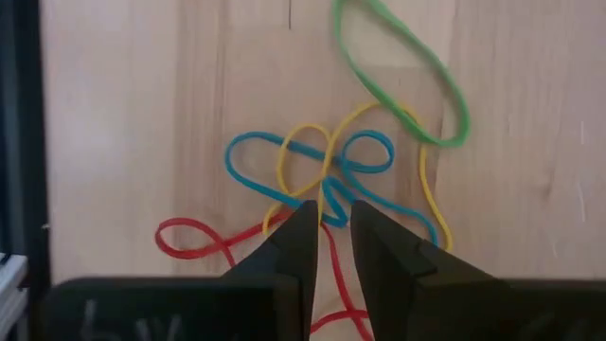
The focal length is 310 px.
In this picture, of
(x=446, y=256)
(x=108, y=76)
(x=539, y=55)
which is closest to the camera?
(x=446, y=256)

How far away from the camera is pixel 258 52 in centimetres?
13.3

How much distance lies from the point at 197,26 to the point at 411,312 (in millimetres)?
135

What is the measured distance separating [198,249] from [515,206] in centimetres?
14.1

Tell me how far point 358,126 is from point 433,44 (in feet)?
0.15

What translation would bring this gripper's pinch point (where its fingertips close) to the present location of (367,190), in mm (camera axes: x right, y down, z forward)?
(18, -9, 24)

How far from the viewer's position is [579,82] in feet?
0.39

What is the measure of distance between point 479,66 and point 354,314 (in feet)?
0.39

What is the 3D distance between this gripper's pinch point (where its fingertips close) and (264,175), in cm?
4.3

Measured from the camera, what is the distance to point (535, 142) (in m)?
0.12

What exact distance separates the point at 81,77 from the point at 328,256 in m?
0.14

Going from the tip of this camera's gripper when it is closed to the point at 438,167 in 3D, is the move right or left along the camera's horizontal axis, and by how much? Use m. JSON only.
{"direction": "right", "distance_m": 0.047}

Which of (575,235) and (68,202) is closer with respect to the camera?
(575,235)

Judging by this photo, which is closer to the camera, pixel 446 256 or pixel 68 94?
pixel 446 256

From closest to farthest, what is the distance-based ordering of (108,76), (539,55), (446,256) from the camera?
(446,256) → (539,55) → (108,76)

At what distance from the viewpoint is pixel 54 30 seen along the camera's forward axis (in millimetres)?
143

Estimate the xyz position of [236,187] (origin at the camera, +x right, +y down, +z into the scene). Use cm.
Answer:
(-3.0, 0.8, 14.1)

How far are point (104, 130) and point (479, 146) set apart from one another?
169mm

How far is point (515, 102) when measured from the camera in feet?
0.40

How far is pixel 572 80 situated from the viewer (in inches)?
4.72

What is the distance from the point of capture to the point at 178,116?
5.52 inches

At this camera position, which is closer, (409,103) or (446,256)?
(446,256)

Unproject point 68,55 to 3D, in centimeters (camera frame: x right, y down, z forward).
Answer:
(-11.0, -5.4, 14.4)

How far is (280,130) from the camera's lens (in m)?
0.14

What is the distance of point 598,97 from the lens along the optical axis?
0.12 metres

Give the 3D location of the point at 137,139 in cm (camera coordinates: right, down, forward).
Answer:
(-7.7, -1.4, 14.4)

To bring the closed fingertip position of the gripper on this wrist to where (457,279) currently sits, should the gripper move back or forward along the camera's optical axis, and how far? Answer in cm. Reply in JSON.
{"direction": "back", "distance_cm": 5.1}
